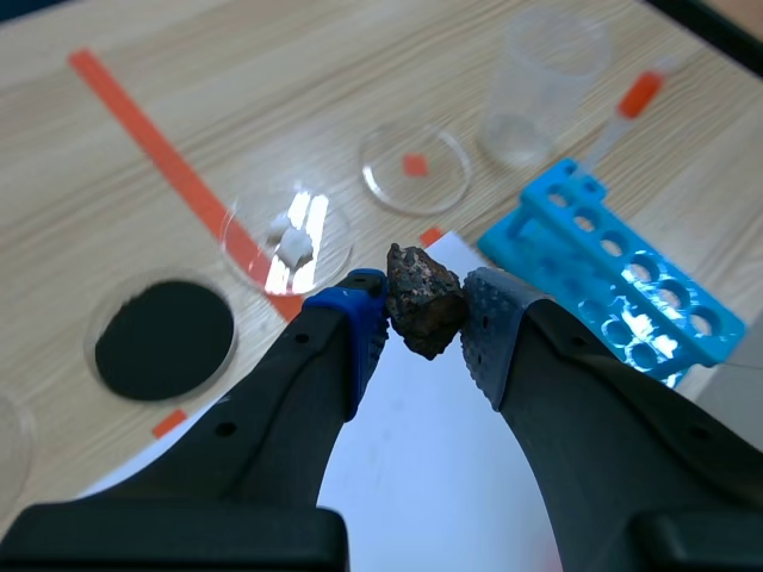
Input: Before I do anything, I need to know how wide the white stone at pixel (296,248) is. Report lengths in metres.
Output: Maybe 0.026 meters.
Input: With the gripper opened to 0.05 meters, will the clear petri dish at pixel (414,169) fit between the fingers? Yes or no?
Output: no
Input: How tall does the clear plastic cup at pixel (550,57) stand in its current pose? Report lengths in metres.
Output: It stands 0.093 meters high.
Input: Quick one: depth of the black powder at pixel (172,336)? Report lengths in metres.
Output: 0.294 meters from the camera.
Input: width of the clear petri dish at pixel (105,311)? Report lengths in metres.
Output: Just about 0.093 meters.
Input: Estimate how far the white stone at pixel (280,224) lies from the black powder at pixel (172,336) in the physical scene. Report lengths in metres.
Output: 0.103 meters or so.
